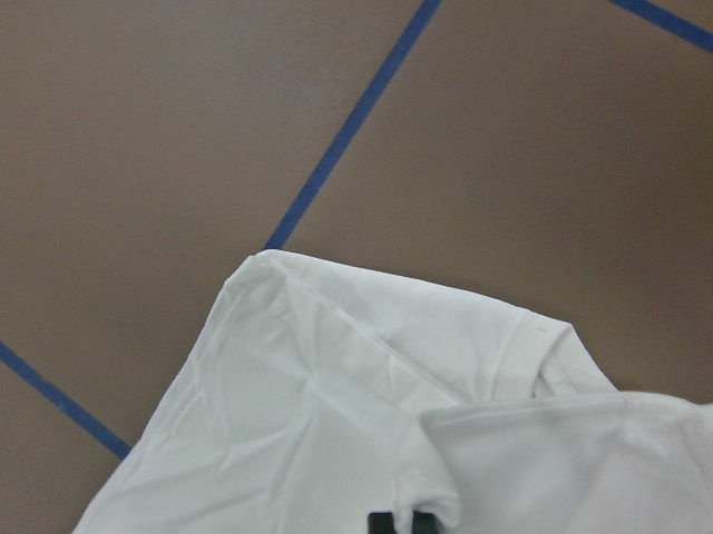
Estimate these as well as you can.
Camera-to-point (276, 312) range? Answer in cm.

30.8 centimetres.

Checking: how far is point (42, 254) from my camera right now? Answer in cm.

34.5 centimetres.

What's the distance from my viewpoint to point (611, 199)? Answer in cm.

28.6 centimetres.

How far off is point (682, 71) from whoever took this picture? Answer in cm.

28.6 centimetres.

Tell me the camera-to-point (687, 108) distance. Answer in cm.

28.3 centimetres.

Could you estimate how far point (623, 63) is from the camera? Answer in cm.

29.2 centimetres.

